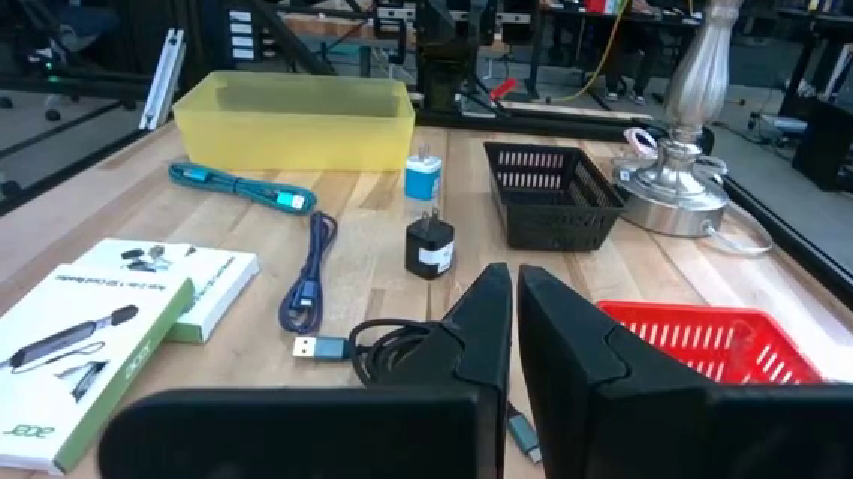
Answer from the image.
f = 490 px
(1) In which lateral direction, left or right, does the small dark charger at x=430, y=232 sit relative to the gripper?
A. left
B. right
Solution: A
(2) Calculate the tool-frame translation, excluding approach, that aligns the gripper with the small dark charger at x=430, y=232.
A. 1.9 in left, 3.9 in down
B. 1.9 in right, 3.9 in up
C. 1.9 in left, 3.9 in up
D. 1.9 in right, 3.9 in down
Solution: A
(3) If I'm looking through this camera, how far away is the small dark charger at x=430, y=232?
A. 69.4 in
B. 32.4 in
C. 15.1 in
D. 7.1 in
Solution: C
